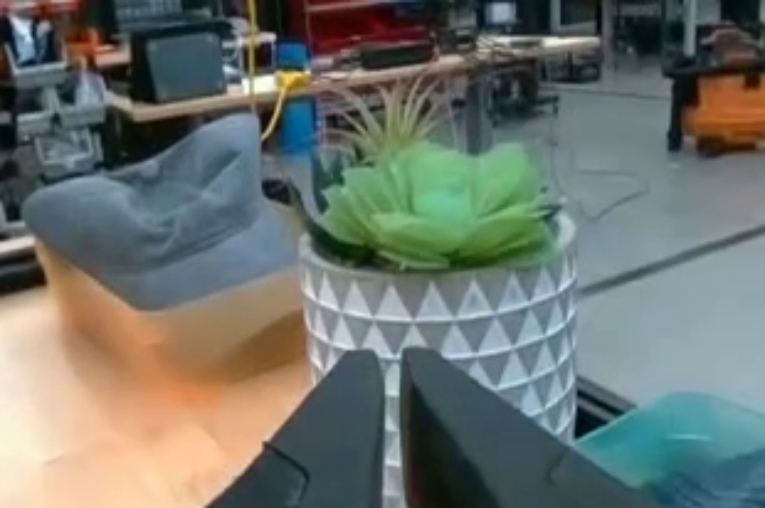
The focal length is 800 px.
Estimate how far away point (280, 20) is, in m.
5.445
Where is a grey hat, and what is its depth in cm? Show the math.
Position in the image: (166, 225)
Edges: (65, 257), (260, 192)
Size in the image = √((260 - 65)² + (257 - 192)²) = 206 px
Actual size ≈ 15.0 cm
Distance from the camera = focal length × actual size / size in the image = 800 × 15.0 / 206 = 58.3 cm
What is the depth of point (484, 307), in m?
0.332
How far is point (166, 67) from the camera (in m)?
2.431
